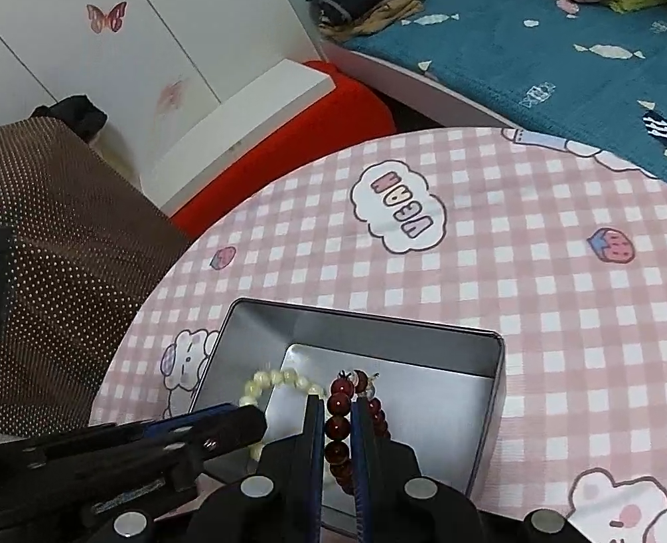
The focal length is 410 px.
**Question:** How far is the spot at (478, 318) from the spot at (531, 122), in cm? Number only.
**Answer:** 60.2

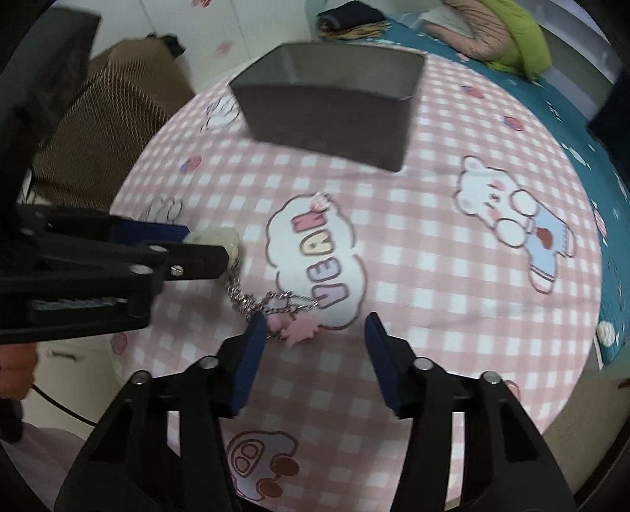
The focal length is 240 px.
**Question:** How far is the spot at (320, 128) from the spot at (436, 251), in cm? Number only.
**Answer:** 12.0

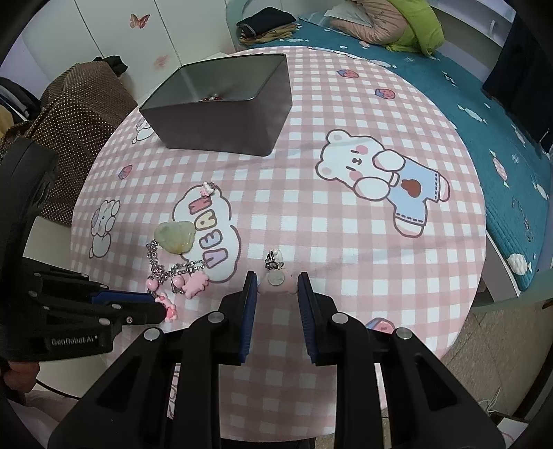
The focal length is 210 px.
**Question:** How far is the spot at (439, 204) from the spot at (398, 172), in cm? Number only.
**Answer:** 5.0

